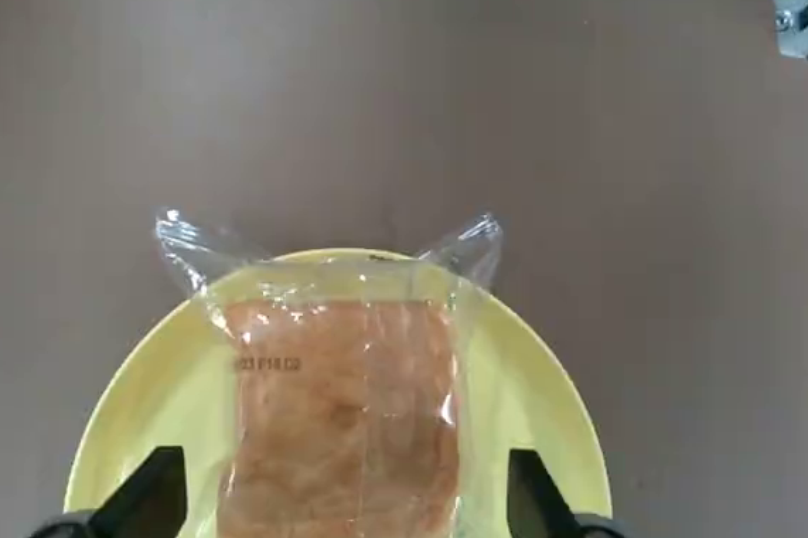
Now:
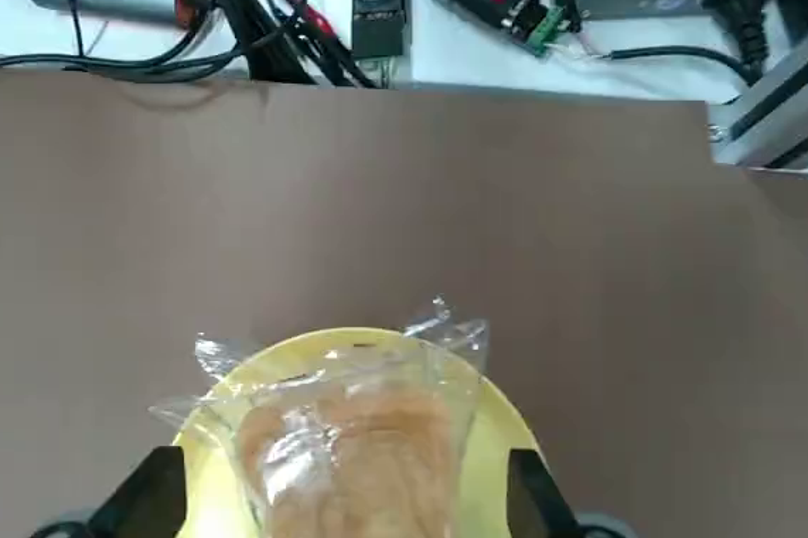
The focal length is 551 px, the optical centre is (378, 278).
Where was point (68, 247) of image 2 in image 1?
out of view
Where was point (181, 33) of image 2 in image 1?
out of view
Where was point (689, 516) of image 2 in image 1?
[751, 477]
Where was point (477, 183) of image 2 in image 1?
[491, 73]
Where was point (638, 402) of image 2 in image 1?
[689, 341]
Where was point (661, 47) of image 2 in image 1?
out of view
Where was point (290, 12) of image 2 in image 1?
out of view
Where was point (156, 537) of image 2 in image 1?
on the gripper
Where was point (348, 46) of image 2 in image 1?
out of view
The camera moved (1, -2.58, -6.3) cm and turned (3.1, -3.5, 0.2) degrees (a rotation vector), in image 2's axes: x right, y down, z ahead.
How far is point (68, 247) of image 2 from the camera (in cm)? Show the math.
Same point in image 1: out of view, so can't triangulate
Depth by eye ≈ 30.3 cm
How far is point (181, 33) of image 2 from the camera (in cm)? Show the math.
Same point in image 1: out of view, so can't triangulate
Depth by eye ≈ 34.7 cm
